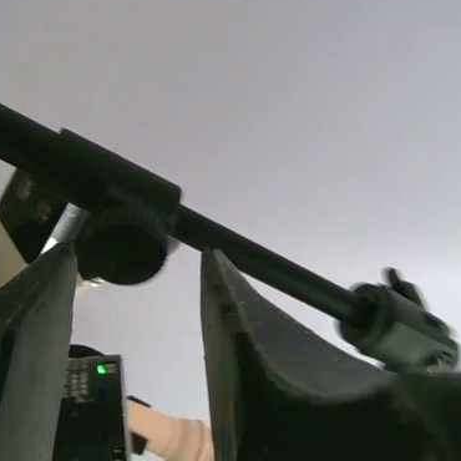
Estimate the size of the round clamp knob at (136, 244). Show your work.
True span ≈ 2.4 cm
Endpoints: (76, 244), (170, 244)
Apparent span = 170 - 76 = 94 px
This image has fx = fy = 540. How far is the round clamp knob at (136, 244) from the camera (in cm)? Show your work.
Depth = focal length * true span / apparent span = 540 * 2.4 / 94 = 13.8 cm
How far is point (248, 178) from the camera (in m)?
0.596
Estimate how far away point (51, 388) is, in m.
0.112
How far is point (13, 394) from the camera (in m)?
0.082
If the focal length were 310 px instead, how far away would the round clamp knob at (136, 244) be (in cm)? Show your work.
Depth = focal length * true span / apparent span = 310 * 2.4 / 94 = 7.9 cm
